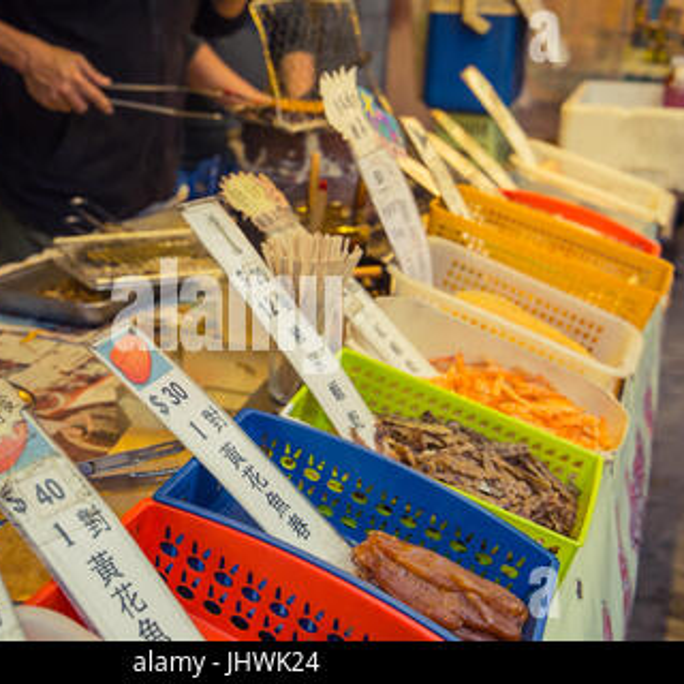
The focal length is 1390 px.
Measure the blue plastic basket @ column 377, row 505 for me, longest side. About 28.2 cm, I think.
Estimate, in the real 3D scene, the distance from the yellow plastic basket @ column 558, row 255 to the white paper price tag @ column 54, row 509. 84.9 cm or so.
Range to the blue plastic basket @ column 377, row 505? I'd estimate 104.4 cm.
